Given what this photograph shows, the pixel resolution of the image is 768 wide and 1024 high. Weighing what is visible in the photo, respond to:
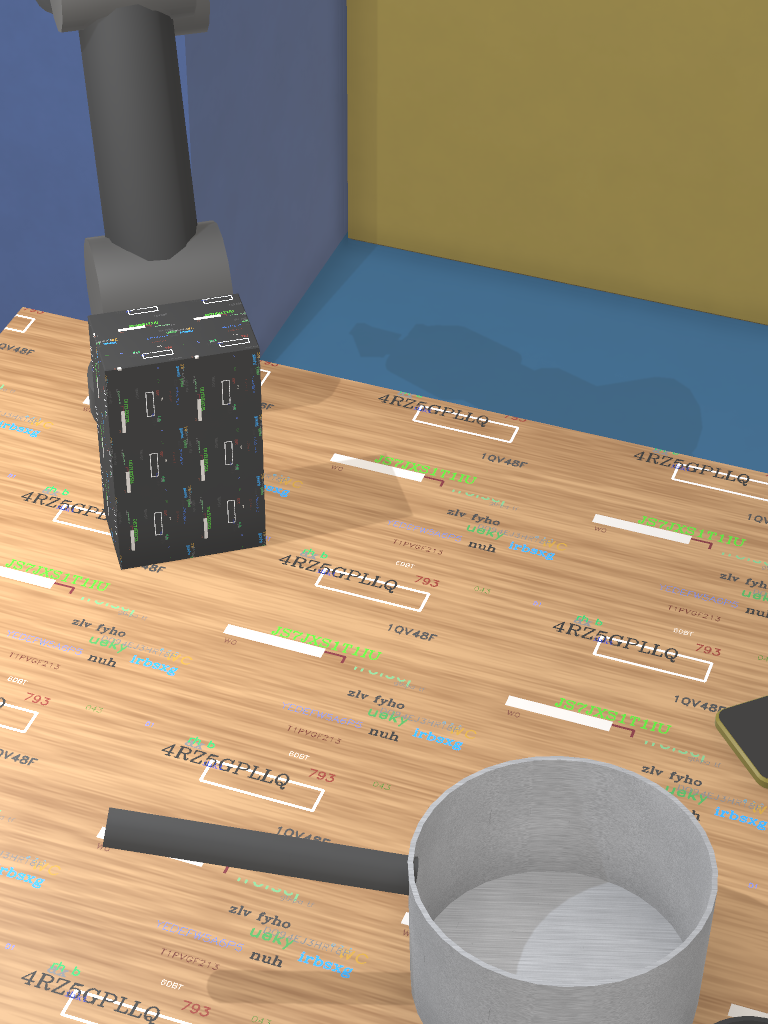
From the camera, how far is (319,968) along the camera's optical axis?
1445 mm

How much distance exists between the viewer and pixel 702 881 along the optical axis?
140.5 centimetres

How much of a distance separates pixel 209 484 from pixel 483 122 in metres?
1.39

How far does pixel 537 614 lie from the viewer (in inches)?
66.19

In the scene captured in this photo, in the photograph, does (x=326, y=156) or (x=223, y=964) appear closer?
(x=223, y=964)

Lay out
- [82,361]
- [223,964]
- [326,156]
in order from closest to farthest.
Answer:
[223,964]
[82,361]
[326,156]

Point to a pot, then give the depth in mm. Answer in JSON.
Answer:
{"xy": [515, 892], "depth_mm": 1485}

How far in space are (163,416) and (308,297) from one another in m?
1.44

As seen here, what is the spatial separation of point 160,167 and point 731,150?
1.29 metres

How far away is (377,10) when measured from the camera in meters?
2.94

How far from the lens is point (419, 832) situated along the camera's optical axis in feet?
4.59

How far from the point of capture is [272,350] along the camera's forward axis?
2.98 m

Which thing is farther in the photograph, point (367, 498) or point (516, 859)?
point (367, 498)

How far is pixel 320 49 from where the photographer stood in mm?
2914

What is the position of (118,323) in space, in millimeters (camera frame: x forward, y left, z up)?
(1646, 174, 123)

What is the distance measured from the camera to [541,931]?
4.796ft

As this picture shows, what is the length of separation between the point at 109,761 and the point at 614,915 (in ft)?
1.09

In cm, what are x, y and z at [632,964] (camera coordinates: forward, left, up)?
(144.3, -14.3, -26.0)
